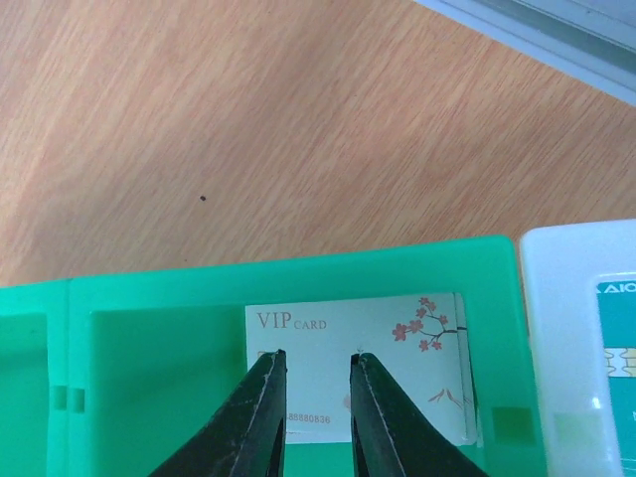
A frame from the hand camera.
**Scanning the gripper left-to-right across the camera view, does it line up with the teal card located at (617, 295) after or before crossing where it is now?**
after

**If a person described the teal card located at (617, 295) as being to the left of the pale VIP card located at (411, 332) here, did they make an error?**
yes

